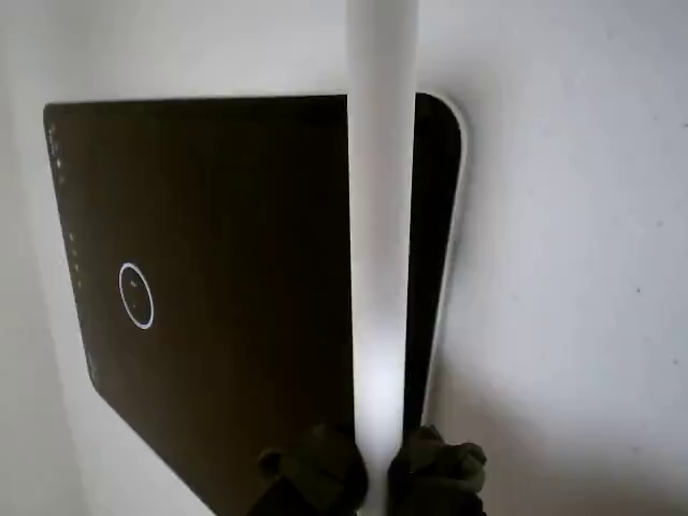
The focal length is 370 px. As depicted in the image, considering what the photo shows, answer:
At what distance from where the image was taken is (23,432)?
0.416 metres

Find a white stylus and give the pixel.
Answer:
[382, 269]
